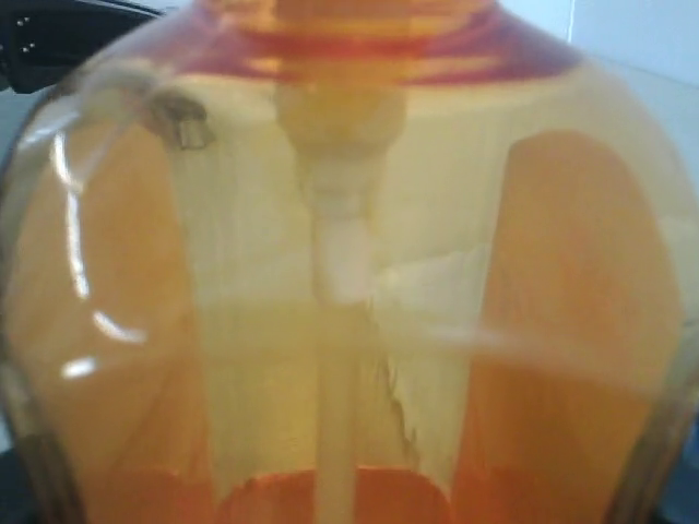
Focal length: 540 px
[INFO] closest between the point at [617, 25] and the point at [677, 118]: The point at [677, 118].
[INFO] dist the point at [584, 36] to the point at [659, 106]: 18.5 centimeters.
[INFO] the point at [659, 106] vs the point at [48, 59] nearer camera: The point at [48, 59].
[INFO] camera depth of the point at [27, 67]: 25.4 centimeters.
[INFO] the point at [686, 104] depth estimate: 63.3 centimeters.
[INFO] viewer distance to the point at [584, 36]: 76.3 centimeters.
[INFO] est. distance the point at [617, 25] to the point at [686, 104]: 14.7 centimeters.
